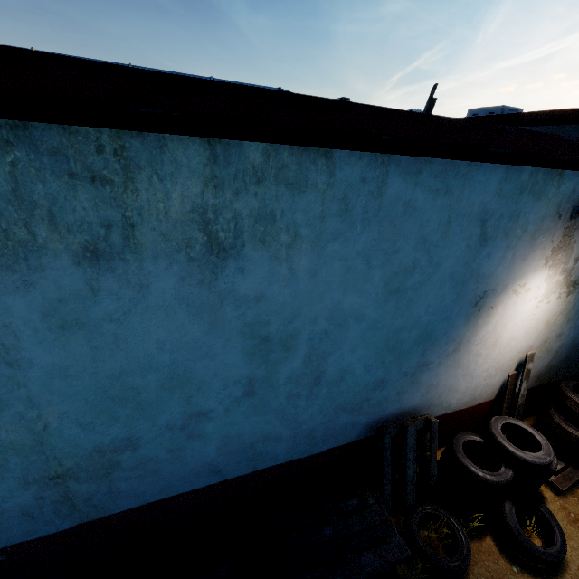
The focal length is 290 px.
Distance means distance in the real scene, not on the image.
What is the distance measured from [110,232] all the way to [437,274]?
2.70 meters

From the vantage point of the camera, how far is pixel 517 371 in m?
4.14

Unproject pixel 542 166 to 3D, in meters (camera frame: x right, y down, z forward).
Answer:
(2.24, -1.09, 2.56)

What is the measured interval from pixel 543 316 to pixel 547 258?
968mm

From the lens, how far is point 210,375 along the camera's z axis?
2373 millimetres

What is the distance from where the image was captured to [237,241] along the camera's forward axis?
1967mm

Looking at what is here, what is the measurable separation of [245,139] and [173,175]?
47 centimetres

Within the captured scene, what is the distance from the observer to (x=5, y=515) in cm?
228

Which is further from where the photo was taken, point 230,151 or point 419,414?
point 419,414

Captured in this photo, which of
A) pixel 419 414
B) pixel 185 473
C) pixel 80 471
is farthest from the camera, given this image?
pixel 419 414

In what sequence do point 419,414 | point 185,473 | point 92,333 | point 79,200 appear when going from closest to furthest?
point 79,200, point 92,333, point 185,473, point 419,414

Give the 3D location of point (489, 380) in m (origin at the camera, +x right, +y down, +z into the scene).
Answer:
(2.81, 1.28, 4.06)

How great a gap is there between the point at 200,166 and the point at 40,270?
108 centimetres

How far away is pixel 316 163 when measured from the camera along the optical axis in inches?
75.7

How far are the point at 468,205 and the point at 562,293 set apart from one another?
241 cm

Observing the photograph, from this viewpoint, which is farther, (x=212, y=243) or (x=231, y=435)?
(x=231, y=435)

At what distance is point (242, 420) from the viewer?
2723 millimetres

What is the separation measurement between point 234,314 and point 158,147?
3.89 ft

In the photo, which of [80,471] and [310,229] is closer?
[310,229]

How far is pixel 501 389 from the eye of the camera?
431 centimetres

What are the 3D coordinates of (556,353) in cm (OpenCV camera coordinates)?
(409, 98, 443)

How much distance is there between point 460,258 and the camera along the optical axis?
279 centimetres

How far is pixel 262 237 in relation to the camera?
6.62 feet
